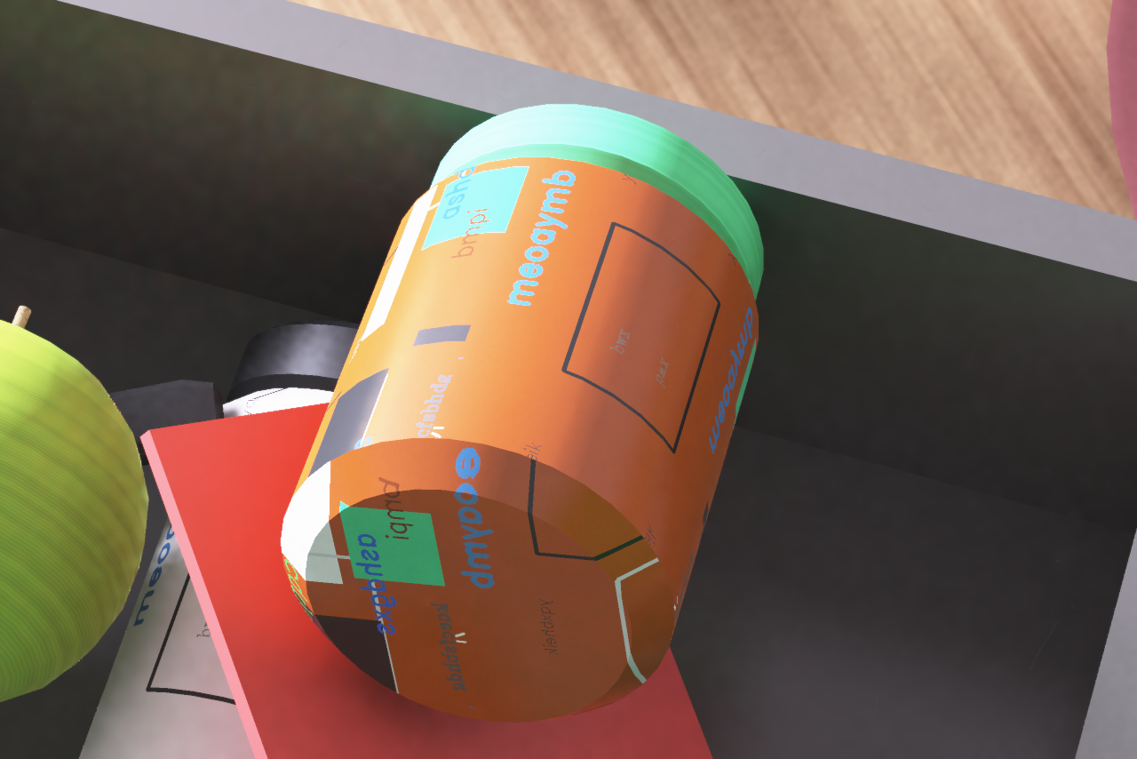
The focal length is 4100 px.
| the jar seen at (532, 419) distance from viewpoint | 68.2 cm. |
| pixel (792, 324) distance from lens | 80.3 cm. |
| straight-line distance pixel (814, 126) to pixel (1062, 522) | 10.6 cm. |
